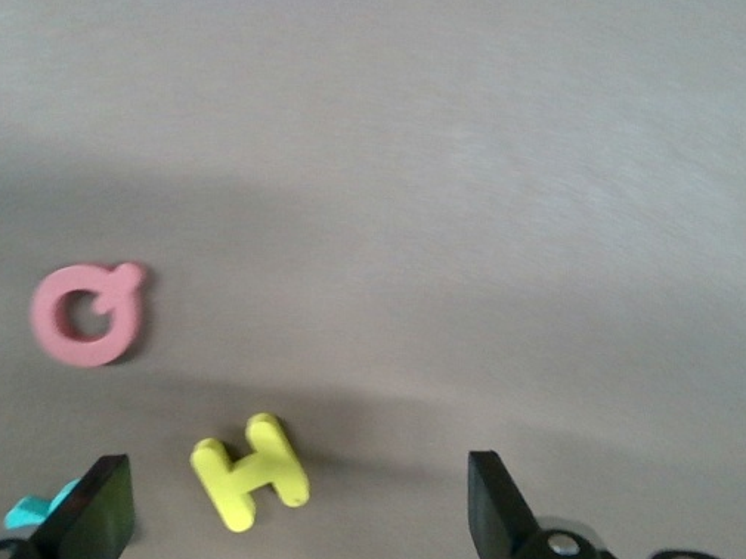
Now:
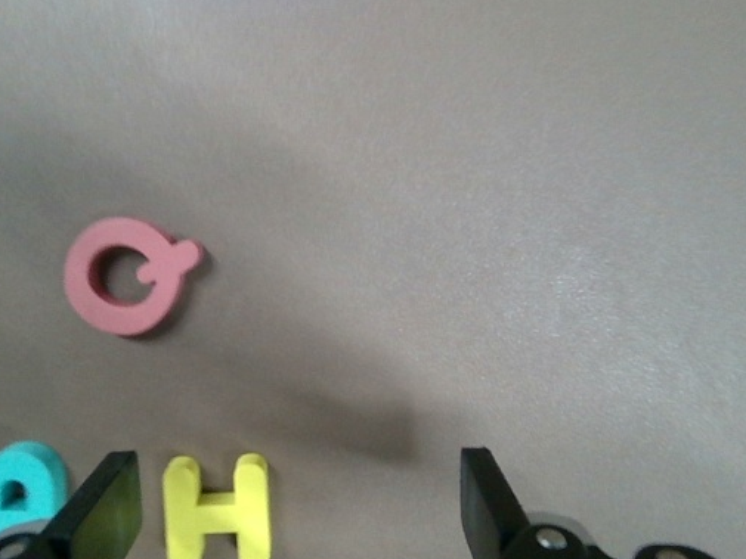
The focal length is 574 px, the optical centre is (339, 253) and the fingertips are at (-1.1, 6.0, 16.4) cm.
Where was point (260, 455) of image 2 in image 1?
[265, 413]
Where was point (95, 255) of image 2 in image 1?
[54, 306]
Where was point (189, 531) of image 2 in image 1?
[233, 495]
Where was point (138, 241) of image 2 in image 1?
[85, 281]
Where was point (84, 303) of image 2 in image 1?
[62, 348]
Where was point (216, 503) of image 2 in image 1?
[244, 465]
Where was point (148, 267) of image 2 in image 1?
[102, 299]
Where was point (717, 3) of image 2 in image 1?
out of view
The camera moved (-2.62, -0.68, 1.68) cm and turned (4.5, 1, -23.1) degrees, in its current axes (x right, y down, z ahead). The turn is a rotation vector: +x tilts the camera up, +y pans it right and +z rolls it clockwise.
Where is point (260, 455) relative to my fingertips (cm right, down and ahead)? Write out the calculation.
Same point in image 1: (265, 413)
Lens distortion: small
Corrected for the turn = (265, 413) rotated by (-4.5, -1, 23.1) degrees = (186, 417)
Shift in x = 186 - 260 = -74 px
Pixels from centre = 186 - 339 = -153 px
Depth = (focal length · move right - pixels from centre · move ahead) / shift = (574 · (-2.62) - (-153) · 1.68) / (-74) = (-1503.88 - (-257.04)) / (-74) = -1246.84 / (-74) = 16.8 cm
Right of the camera = (x - centre x) · depth / focal length = (260 - 339) · 16.8 / 574 = -2.3 cm
Down from the camera = (y - centre y) · depth / focal length = (455 - 253) · 16.8 / 574 = 5.9 cm
From the fingertips = (right, down, depth) - fingertips = (-2.3, 5.9, 16.8) - (-1.1, 6.0, 16.4) = (-1.2, -0.1, 0.4) cm
Between the fingers? yes
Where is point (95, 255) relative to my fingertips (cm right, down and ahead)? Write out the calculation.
Same point in image 1: (54, 306)
Lens distortion: small
Corrected for the turn = (54, 306) rotated by (-4.5, -1, 23.1) degrees = (34, 231)
Shift in x = 34 - 95 = -61 px
Pixels from centre = 34 - 339 = -305 px
Depth = (focal length · move right - pixels from centre · move ahead) / shift = (574 · (-2.62) - (-305) · 1.68) / (-61) = (-1503.88 - (-512.4)) / (-61) = -991.48 / (-61) = 16.3 cm
Right of the camera = (x - centre x) · depth / focal length = (95 - 339) · 16.3 / 574 = -6.9 cm
Down from the camera = (y - centre y) · depth / focal length = (255 - 253) · 16.3 / 574 = 0.1 cm
From the fingertips = (right, down, depth) - fingertips = (-6.9, 0.1, 16.3) - (-1.1, 6.0, 16.4) = (-5.8, -5.9, -0.1) cm
Between the fingers? no
